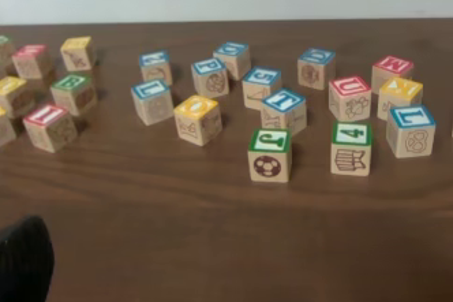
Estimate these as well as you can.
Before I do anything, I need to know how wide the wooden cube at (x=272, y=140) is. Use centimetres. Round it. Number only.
3
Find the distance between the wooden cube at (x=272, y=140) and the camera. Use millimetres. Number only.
347
